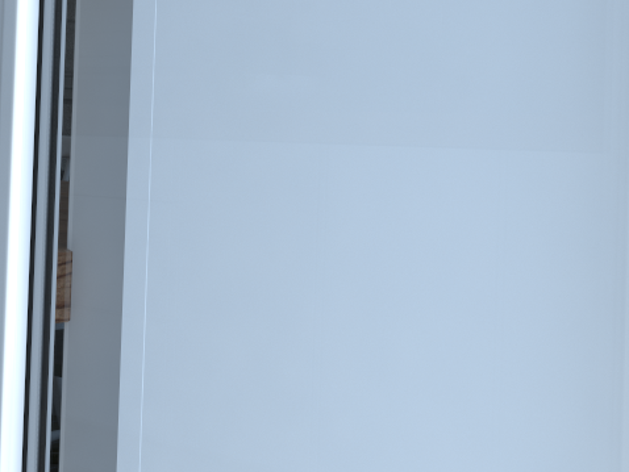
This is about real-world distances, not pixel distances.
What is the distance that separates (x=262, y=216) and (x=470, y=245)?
303 centimetres

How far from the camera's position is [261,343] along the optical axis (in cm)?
1631

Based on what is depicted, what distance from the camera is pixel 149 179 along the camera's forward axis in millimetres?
15867

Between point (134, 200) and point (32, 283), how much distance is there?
15.2m

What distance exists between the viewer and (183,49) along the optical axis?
1592cm

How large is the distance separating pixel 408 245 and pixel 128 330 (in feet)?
13.7

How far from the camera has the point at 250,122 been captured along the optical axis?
53.6 ft

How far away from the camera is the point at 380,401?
16.5 metres

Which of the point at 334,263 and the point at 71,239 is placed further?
the point at 334,263

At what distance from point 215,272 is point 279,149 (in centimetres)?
197

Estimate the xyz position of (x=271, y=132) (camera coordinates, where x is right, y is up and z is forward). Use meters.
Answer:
(-0.61, 1.48, 16.44)

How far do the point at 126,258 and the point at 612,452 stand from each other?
7173mm

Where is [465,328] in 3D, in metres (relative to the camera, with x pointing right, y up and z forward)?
(2.13, -1.29, 16.77)

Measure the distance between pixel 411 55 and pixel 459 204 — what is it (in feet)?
7.42

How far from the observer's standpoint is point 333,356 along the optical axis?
16.5m

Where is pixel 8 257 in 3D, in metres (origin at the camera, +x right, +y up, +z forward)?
(-0.21, -0.01, 0.79)

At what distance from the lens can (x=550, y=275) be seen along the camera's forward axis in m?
16.8

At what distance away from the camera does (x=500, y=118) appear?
16.8 metres

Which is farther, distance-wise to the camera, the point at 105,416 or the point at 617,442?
the point at 617,442

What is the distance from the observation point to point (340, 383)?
16481 millimetres
